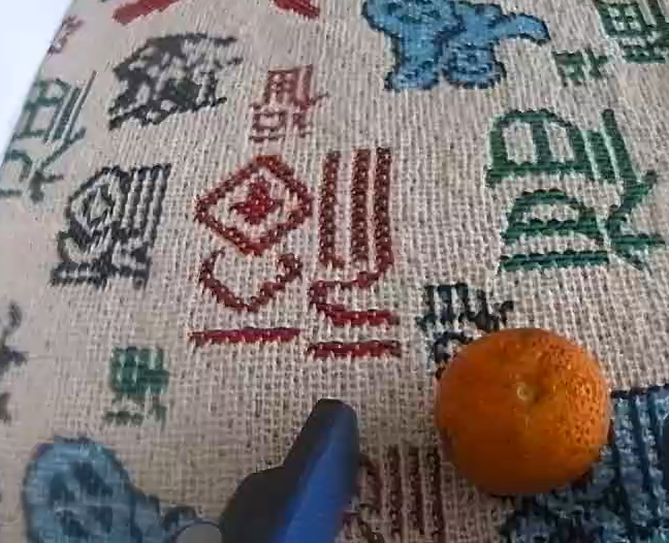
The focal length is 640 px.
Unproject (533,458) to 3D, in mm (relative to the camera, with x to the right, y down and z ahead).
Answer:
(32, 32, 100)

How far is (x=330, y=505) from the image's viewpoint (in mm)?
100

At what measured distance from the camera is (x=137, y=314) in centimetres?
14.9

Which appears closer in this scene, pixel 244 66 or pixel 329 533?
pixel 329 533

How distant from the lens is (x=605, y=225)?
5.63 inches

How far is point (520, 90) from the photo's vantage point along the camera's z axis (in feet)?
0.56

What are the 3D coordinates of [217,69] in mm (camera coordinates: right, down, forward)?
(-40, -63, 195)

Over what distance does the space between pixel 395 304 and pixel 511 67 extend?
0.281ft

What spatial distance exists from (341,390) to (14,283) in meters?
0.10

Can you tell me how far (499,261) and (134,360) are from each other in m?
0.09

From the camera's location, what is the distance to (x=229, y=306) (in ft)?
0.48

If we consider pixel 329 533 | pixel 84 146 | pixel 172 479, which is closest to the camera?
pixel 329 533

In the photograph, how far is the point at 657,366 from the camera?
0.399 feet

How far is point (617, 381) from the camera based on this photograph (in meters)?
0.12

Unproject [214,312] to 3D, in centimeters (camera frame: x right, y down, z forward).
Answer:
(-2.8, 0.9, 14.6)

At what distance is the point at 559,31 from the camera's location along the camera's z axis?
185 mm

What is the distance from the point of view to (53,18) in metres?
0.22

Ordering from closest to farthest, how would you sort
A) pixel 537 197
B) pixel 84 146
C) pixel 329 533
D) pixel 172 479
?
1. pixel 329 533
2. pixel 172 479
3. pixel 537 197
4. pixel 84 146

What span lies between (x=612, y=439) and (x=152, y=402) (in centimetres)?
9.8

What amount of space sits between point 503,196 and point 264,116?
7.3 cm

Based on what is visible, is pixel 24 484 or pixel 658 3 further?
pixel 658 3

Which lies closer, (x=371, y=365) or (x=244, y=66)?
(x=371, y=365)

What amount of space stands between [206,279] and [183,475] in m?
0.05
